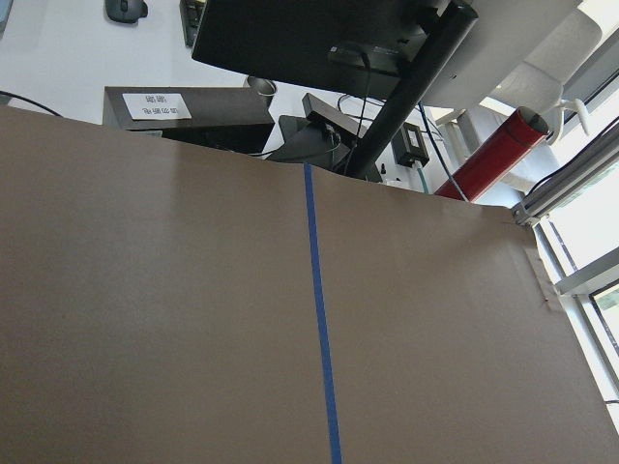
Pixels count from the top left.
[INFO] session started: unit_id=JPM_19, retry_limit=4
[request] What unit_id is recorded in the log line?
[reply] The recorded unit_id is JPM_19.
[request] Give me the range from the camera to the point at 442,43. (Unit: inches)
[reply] roughly 21.2 inches
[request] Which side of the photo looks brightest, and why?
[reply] The right side, from window daylight.
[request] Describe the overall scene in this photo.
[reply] A large brown panel with a blue stripe running down it fills most of the view. Behind it is a white desk with a dark monitor, a computer mouse, a dark box with a white label, some cables and a red cylinder. Bright windows are on the right.
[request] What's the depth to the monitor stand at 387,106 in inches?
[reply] roughly 24.7 inches
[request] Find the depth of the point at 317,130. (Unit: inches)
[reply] roughly 28.4 inches
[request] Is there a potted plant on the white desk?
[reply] No, there isn't.
